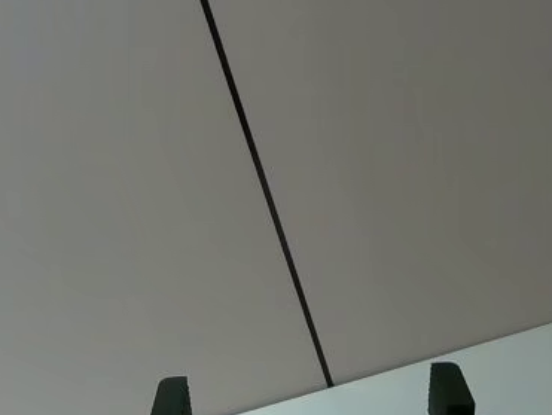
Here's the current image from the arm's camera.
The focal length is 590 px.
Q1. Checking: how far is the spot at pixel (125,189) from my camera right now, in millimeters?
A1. ~357 mm

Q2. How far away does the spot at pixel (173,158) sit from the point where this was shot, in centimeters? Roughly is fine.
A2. ~35 cm

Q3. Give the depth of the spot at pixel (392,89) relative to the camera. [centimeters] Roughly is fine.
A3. ~34 cm

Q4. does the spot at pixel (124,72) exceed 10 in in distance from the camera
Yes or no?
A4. Yes

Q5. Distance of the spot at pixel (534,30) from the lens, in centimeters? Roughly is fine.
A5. ~33 cm

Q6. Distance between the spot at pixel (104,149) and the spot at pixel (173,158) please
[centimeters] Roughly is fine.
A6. ~4 cm

